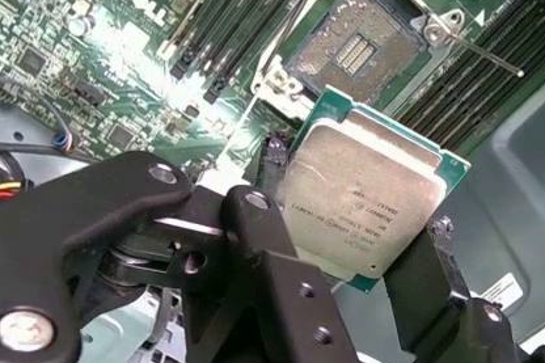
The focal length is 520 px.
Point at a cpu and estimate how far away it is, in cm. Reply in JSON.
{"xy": [366, 198], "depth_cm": 14.5}
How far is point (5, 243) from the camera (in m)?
0.071
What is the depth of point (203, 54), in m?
0.270
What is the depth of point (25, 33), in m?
0.268
